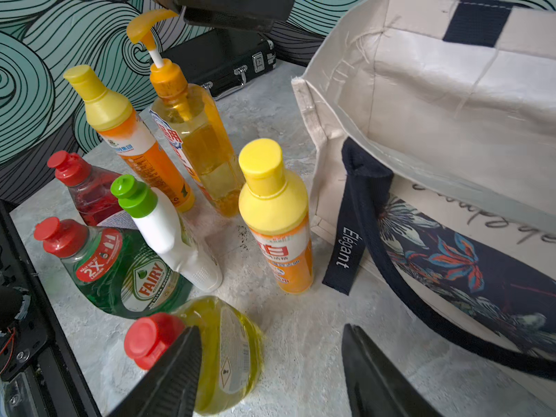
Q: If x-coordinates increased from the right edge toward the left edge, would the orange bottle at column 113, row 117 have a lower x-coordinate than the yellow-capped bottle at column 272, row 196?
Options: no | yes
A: no
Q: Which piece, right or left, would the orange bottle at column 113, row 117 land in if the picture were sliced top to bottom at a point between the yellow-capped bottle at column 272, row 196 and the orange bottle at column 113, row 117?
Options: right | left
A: left
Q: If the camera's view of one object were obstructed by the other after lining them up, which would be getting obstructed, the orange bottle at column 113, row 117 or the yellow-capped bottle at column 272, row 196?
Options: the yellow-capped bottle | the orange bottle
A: the orange bottle
